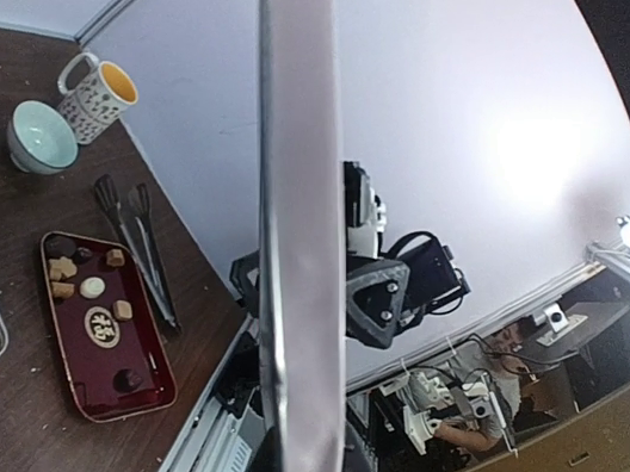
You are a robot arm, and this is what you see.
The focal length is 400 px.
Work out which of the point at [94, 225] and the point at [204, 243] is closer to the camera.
the point at [94, 225]
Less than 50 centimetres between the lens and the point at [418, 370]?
no
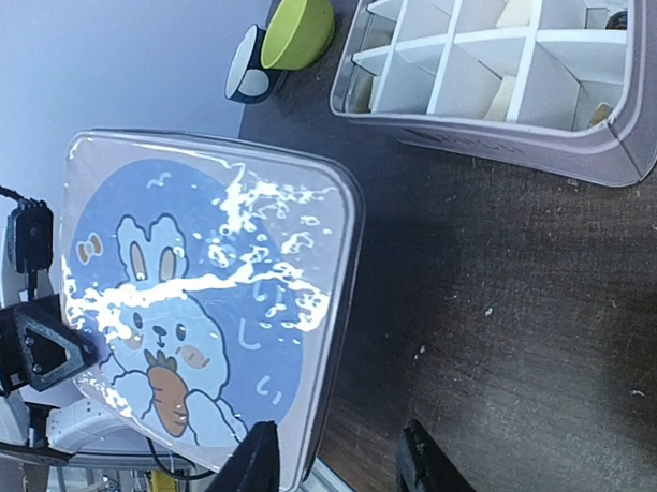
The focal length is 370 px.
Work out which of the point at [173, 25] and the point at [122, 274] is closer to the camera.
the point at [122, 274]
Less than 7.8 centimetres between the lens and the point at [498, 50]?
no
